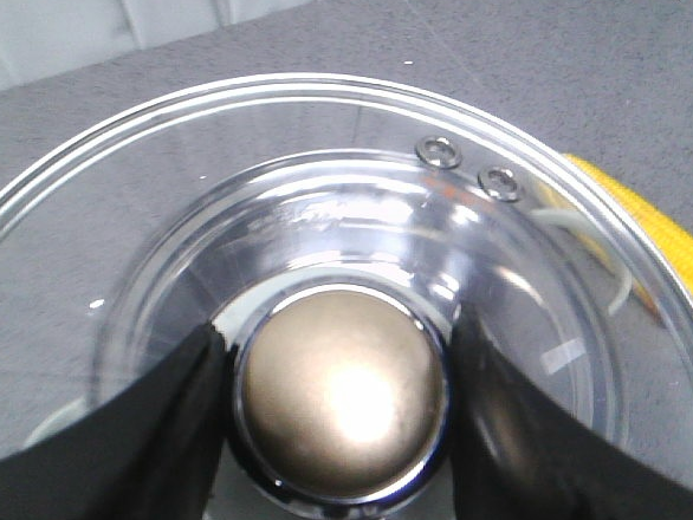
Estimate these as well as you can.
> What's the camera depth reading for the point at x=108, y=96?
The range from the camera to the point at x=108, y=96 is 548 millimeters.
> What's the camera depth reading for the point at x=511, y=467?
The distance from the camera to the point at x=511, y=467 is 86 millimeters.
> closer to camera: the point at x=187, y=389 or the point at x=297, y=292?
Between the point at x=187, y=389 and the point at x=297, y=292, the lens is nearest to the point at x=187, y=389.
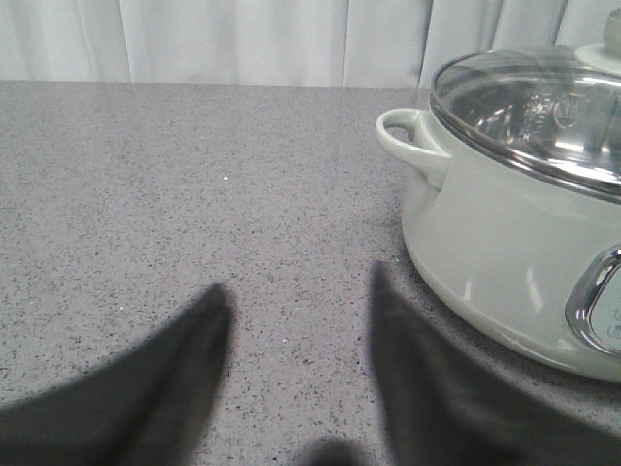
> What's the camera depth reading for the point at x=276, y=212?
The range from the camera to the point at x=276, y=212 is 446 millimeters.
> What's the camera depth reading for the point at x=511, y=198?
The distance from the camera to the point at x=511, y=198 is 254 millimeters.
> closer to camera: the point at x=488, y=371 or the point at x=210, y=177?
Between the point at x=488, y=371 and the point at x=210, y=177, the lens is nearest to the point at x=488, y=371.
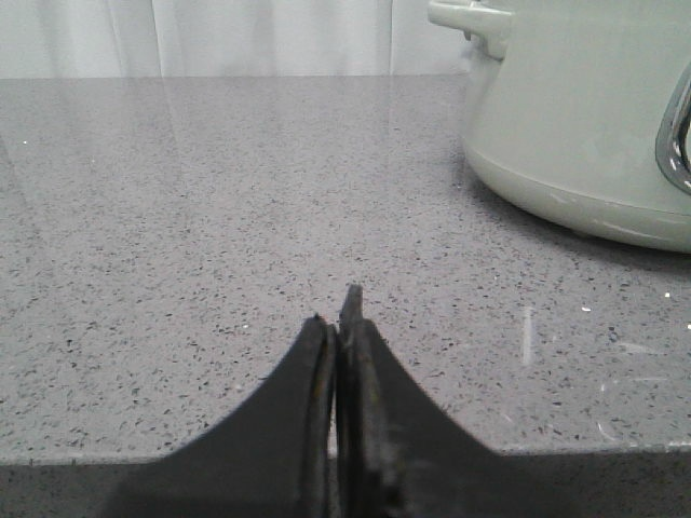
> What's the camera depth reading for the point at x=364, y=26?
The range from the camera to the point at x=364, y=26 is 717 millimeters.
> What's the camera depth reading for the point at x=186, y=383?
The distance from the camera to the point at x=186, y=383 is 210 millimeters.
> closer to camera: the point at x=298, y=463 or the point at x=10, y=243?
Between the point at x=298, y=463 and the point at x=10, y=243, the lens is nearest to the point at x=298, y=463.
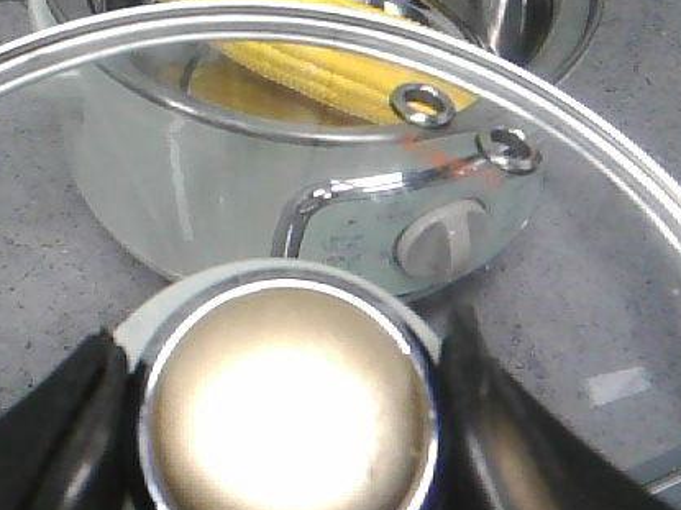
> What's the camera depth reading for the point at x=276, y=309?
The range from the camera to the point at x=276, y=309 is 114 millimeters.
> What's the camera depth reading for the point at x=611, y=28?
The distance from the camera to the point at x=611, y=28 is 536 millimeters.
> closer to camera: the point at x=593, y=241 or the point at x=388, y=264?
Between the point at x=593, y=241 and the point at x=388, y=264, the lens is nearest to the point at x=388, y=264.
